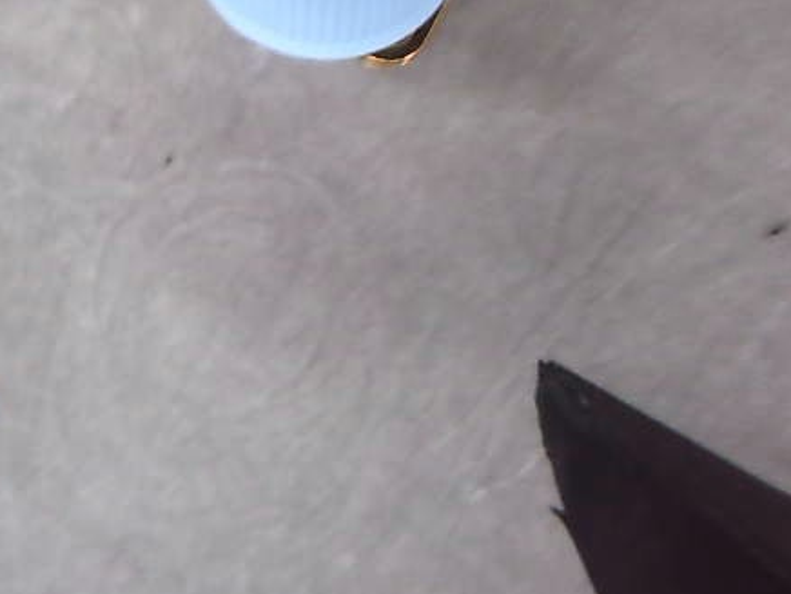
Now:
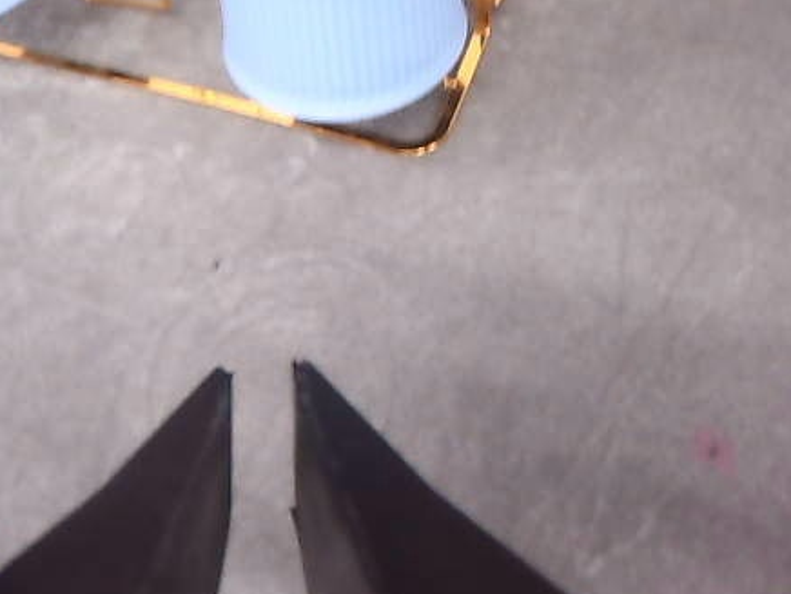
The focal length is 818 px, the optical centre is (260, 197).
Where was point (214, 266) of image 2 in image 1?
[166, 161]
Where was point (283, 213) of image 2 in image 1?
[241, 111]
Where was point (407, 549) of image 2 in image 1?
on the gripper
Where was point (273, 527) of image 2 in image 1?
[209, 431]
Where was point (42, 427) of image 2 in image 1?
out of view
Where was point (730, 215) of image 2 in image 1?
[676, 185]
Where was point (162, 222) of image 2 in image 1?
[112, 100]
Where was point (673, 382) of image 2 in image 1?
[581, 344]
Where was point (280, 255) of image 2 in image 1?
[234, 159]
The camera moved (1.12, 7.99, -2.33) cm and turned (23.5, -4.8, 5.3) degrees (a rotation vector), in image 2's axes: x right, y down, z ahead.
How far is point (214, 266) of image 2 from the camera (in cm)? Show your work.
In image 1: (166, 161)
Lens distortion: small
Corrected for the turn = (166, 161) rotated by (-23.5, 4.8, -5.3) degrees = (245, 516)
Disparity in y = 516 - 266 = 250 px
Pixels from centre = 516 - 197 = 319 px
Depth = (focal length * move down - pixels from centre * move ahead) / disparity = (818 * 7.99 - 319 * (-2.33)) / 250 = (6535.82 - (-743.27)) / 250 = 7279.09 / 250 = 29.1 cm
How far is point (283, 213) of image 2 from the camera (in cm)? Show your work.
In image 1: (241, 111)
Lens distortion: small
Corrected for the turn = (241, 111) rotated by (-23.5, 4.8, -5.3) degrees = (319, 454)
Disparity in y = 454 - 213 = 241 px
Pixels from centre = 454 - 197 = 257 px
Depth = (focal length * move down - pixels from centre * move ahead) / disparity = (818 * 7.99 - 257 * (-2.33)) / 241 = (6535.82 - (-598.81)) / 241 = 7134.63 / 241 = 29.6 cm
